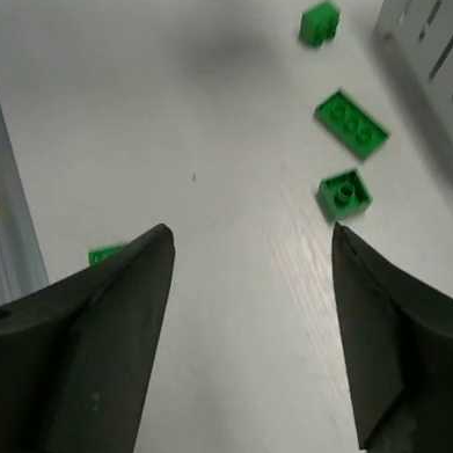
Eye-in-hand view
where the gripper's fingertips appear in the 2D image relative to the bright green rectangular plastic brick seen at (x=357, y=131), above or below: below
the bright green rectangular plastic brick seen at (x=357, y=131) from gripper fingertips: 27.0cm
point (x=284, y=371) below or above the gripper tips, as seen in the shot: below
